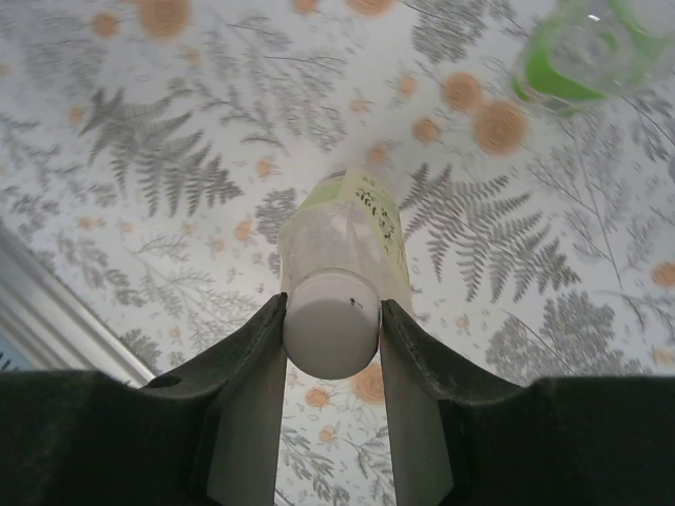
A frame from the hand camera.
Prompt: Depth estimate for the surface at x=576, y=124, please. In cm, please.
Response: 31.5

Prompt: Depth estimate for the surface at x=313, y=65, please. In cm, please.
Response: 33.4

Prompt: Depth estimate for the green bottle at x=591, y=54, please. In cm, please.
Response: 21.5

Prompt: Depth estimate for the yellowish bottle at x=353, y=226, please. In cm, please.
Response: 16.5

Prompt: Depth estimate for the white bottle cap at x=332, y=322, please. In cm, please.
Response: 13.0

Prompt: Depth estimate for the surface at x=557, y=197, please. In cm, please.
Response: 32.4

